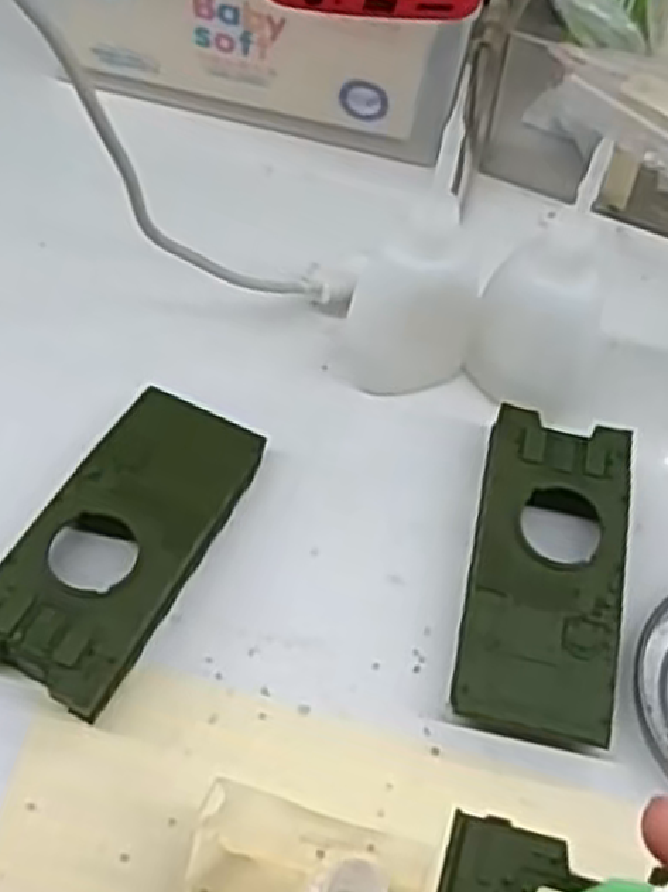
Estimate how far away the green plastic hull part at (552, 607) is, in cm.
34.7
